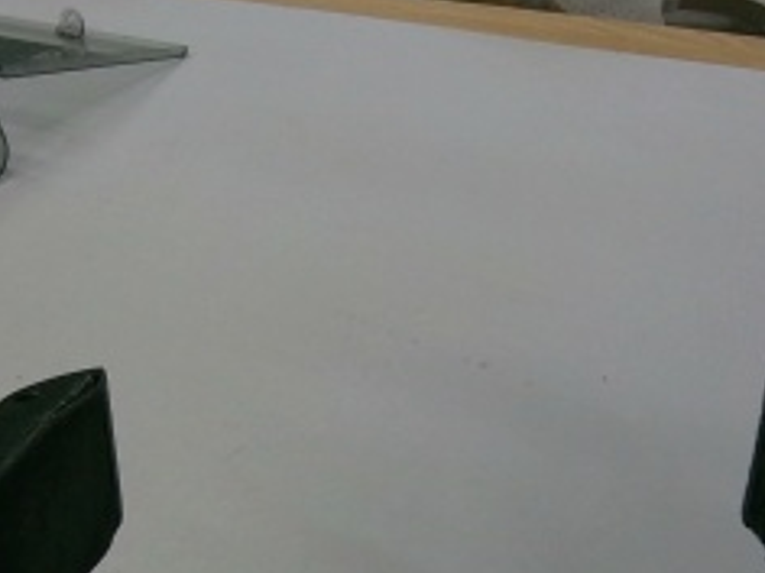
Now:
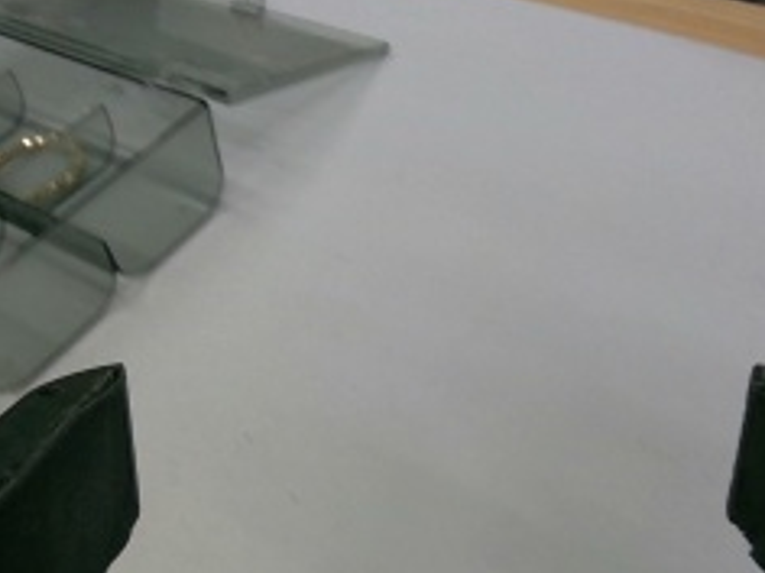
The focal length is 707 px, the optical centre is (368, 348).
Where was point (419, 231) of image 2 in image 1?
[183, 179]
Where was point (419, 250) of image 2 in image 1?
[180, 193]
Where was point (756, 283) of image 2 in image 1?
[468, 193]
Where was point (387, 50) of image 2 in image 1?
[185, 51]
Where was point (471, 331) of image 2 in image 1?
[211, 246]
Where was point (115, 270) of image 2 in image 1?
out of view
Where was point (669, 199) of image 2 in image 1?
[408, 140]
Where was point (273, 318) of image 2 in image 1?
[37, 251]
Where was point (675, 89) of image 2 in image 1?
[433, 63]
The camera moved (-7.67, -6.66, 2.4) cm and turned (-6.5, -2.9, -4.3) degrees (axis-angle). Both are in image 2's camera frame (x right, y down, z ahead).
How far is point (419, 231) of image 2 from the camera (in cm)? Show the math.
In image 1: (183, 179)
Lens distortion: small
Without the rotation = (183, 179) rotated by (6.5, 2.9, 4.3) degrees = (231, 81)
Shift in x = 231 - 419 = -188 px
Pixels from centre = 231 - 368 = -137 px
Depth = (focal length * move right - pixels from centre * move ahead) / shift = (707 * (-7.67) - (-137) * 2.4) / (-188) = (-5422.69 - (-328.8)) / (-188) = -5093.89 / (-188) = 27.1 cm
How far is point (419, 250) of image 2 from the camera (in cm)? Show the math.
In image 1: (180, 193)
Lens distortion: small
Without the rotation = (180, 193) rotated by (6.5, 2.9, 4.3) degrees = (228, 96)
Shift in x = 228 - 419 = -191 px
Pixels from centre = 228 - 368 = -140 px
Depth = (focal length * move right - pixels from centre * move ahead) / shift = (707 * (-7.67) - (-140) * 2.4) / (-191) = (-5422.69 - (-336)) / (-191) = -5086.69 / (-191) = 26.6 cm
